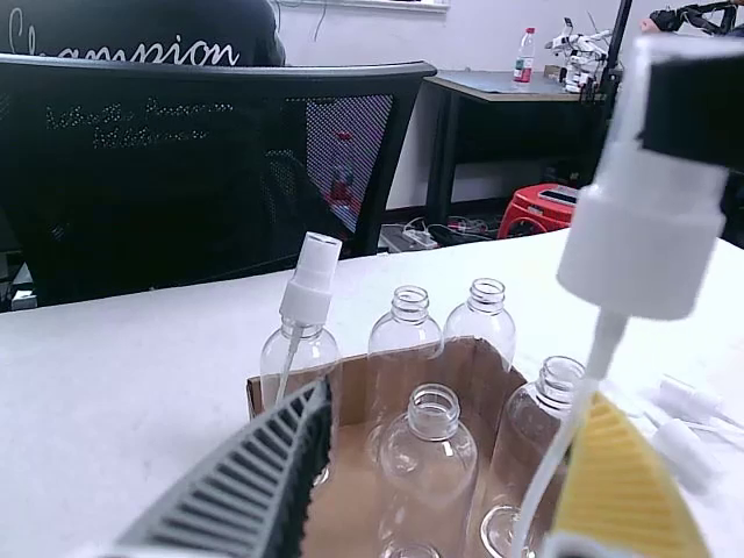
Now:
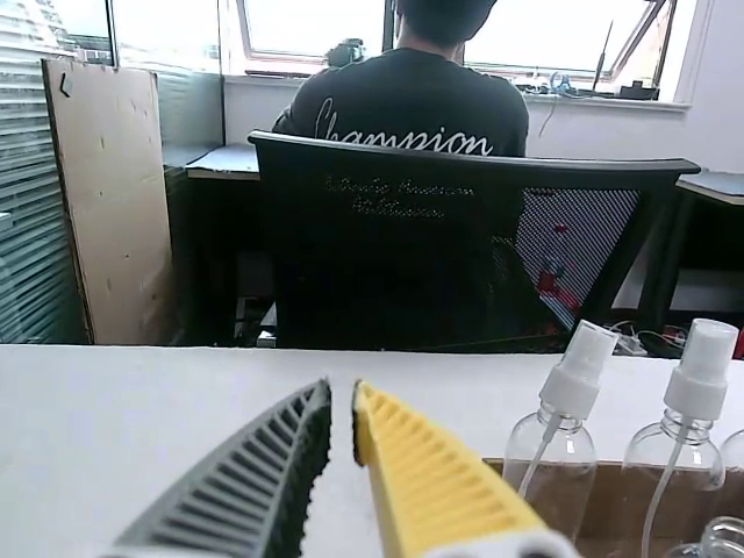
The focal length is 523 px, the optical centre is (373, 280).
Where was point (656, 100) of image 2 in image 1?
[419, 1]
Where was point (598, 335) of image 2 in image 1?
[322, 245]
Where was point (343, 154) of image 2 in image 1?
[68, 72]
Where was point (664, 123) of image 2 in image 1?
[429, 24]
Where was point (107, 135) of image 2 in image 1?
out of view
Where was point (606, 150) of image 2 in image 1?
[382, 54]
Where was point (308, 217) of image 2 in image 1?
[41, 153]
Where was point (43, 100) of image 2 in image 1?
out of view
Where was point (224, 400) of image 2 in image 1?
out of view
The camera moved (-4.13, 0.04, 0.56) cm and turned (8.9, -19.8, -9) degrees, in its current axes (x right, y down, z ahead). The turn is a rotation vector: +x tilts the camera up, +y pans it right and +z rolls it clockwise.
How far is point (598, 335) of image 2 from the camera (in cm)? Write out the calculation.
Match in image 1: (322, 245)
Lens distortion: small
Corrected for the turn = (322, 245) rotated by (-8.9, 19.8, 9) degrees = (505, 334)
Disparity in x = 505 − 598 = -93 px
Pixels from centre = 505 − 373 = 132 px
Depth = (focal length × move right − pixels from centre × move ahead) / disparity = (523 × (-4.13) − 132 × 0.56) / (-93) = (-2159.99 − 73.92) / (-93) = -2233.91 / (-93) = 24.0 cm
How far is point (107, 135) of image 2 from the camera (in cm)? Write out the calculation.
Match in image 1: out of view, so can't triangulate
Depth by eye ≈ 124.0 cm
